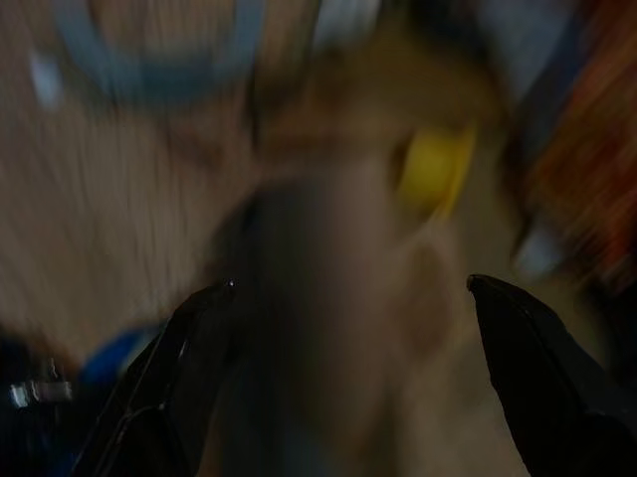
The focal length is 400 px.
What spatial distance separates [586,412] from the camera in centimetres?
6.3

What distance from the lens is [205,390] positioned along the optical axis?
0.083 m

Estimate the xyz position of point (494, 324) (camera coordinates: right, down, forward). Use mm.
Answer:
(42, 21, 94)

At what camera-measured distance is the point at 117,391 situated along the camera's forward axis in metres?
0.069

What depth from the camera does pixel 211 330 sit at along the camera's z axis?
89 millimetres

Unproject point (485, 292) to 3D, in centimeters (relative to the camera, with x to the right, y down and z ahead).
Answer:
(4.2, 1.5, 9.9)

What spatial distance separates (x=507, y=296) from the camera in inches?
3.56

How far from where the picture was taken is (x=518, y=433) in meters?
0.081

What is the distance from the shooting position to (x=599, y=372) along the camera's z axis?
69 mm

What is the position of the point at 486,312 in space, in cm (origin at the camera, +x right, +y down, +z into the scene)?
(4.1, 1.9, 9.8)

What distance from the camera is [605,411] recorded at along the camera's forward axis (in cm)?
6.2

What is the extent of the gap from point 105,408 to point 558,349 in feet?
0.263

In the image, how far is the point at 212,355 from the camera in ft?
0.292
